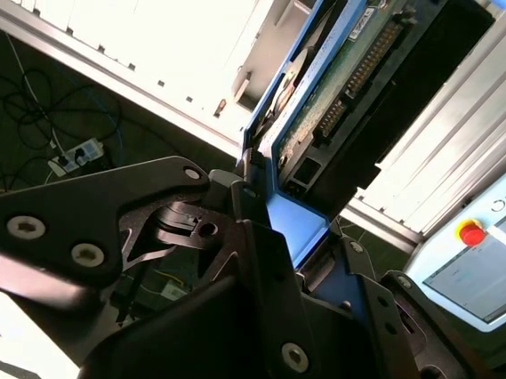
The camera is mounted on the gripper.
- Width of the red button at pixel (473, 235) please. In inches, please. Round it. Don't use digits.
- one inch
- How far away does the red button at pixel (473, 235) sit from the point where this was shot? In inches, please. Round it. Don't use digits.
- nineteen inches
